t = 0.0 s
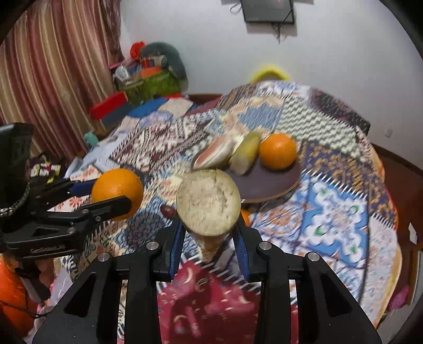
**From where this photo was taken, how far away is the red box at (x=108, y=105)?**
91 cm.

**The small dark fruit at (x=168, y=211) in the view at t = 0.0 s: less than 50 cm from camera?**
Yes.

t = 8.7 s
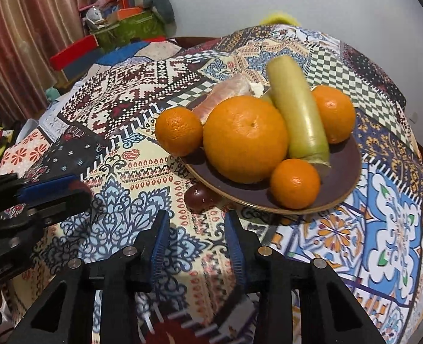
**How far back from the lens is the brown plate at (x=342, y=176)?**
13 cm.

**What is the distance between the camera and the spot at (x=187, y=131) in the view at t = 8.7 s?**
12 cm.

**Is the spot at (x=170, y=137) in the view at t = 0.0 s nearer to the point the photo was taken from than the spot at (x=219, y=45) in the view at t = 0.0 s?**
Yes.

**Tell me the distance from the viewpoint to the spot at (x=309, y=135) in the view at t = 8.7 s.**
12 cm.

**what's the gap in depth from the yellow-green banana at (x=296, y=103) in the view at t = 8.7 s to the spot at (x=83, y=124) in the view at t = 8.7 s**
7 cm.

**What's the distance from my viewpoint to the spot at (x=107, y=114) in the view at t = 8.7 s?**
20 cm.

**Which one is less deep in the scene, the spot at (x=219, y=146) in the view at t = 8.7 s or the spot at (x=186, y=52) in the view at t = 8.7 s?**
The spot at (x=219, y=146) in the view at t = 8.7 s.

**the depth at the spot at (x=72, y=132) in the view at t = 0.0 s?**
124 cm.

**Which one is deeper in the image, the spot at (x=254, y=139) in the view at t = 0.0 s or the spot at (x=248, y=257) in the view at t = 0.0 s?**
The spot at (x=254, y=139) in the view at t = 0.0 s.

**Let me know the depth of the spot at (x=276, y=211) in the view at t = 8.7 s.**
11 cm.

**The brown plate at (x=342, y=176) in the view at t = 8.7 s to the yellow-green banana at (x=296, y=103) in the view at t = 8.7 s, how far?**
7 cm.

